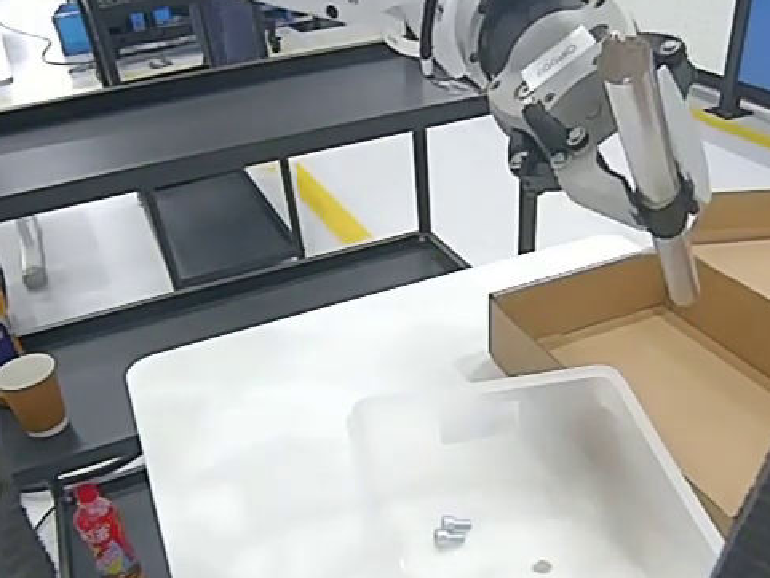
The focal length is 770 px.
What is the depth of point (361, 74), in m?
1.140
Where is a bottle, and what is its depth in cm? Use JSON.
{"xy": [99, 524], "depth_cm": 117.1}
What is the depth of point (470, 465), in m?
0.584
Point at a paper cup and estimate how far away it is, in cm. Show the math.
Position in the image: (29, 384)
Edges: (19, 356), (37, 437)
Apparent size = √((37 − 19)² + (437 − 356)²) = 83 px
True size ≈ 11.9 cm
Distance from the camera = focal length × true size / apparent size = 770 × 11.9 / 83 = 110.4 cm
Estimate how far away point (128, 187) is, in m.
0.908
